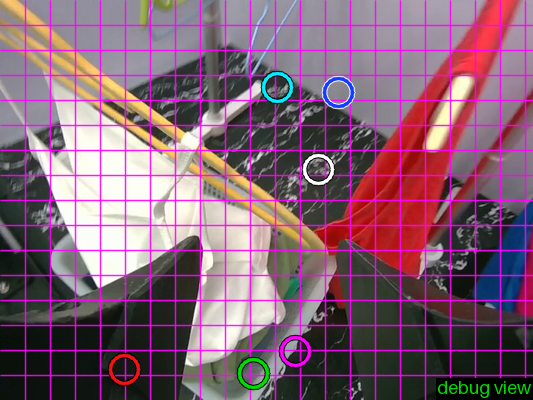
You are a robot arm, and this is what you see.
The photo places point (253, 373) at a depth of 39 cm.
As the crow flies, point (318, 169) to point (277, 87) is 31 cm.
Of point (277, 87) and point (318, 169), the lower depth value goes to point (318, 169).
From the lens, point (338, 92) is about 83 cm away.
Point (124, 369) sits 7 cm from the camera.
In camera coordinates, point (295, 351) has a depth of 50 cm.
